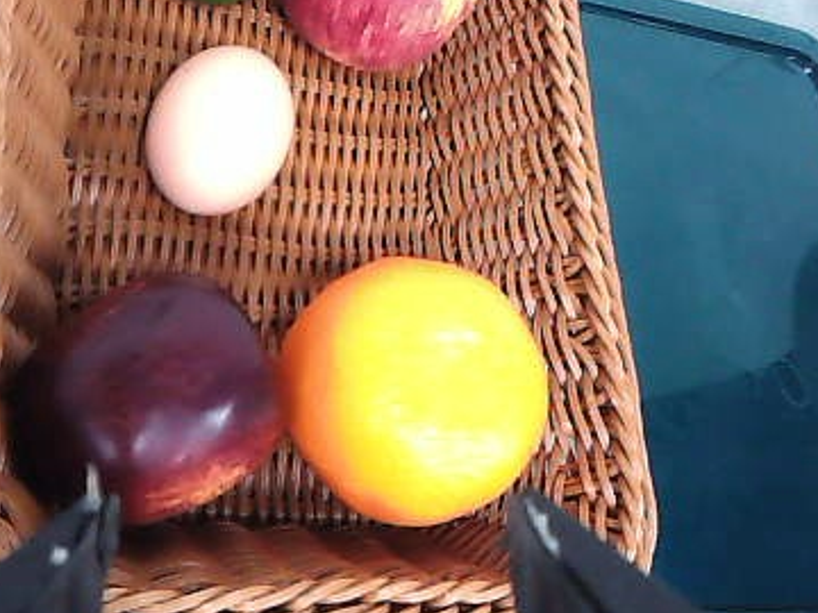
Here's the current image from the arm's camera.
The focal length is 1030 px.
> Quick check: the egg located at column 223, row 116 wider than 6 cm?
No.
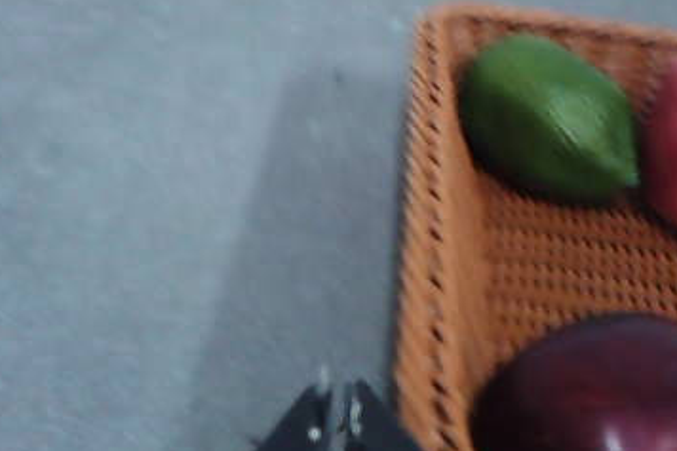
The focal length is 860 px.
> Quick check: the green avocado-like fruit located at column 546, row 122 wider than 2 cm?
Yes.
